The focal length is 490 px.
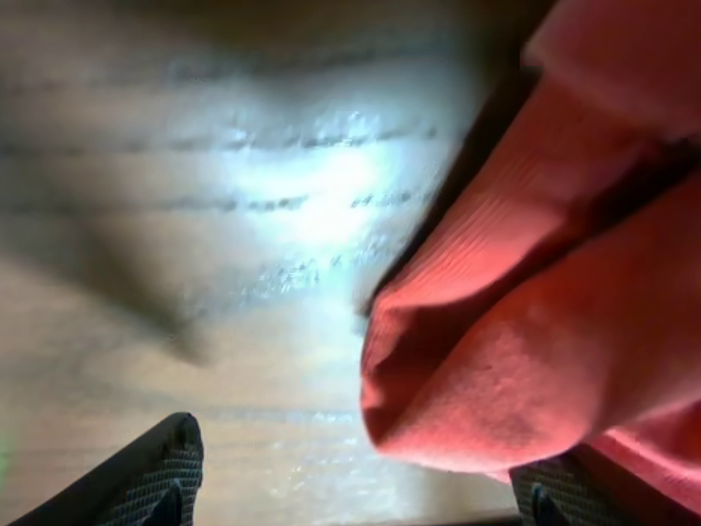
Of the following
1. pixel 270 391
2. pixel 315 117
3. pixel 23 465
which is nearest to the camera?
pixel 315 117

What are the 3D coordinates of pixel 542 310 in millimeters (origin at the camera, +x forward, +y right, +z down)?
(73, 29, 7)

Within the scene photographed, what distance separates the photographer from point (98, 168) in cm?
6.3

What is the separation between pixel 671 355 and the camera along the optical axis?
0.222 ft

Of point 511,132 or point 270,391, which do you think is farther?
point 270,391

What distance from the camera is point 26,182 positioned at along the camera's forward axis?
65mm

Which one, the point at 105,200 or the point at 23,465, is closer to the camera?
the point at 105,200

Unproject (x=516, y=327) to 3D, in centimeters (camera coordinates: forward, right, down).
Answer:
(7.5, 2.6, 1.0)

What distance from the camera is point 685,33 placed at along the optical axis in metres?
0.051

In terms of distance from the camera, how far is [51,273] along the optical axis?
7.8cm

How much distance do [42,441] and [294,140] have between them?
11.5 cm

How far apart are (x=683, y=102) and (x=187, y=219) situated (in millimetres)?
65

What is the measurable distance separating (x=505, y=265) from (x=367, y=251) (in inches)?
0.85

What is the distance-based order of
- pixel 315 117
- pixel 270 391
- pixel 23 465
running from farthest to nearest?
1. pixel 23 465
2. pixel 270 391
3. pixel 315 117

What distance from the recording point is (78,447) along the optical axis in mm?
131

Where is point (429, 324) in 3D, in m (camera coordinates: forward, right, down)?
(0.087, 0.014, 0.011)

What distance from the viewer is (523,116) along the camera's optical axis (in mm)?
61

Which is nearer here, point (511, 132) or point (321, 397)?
point (511, 132)

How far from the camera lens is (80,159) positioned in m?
0.062

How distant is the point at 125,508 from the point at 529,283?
66 millimetres

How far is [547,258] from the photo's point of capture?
7.4 centimetres

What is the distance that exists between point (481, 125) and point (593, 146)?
14mm

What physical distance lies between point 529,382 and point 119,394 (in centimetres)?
8.8
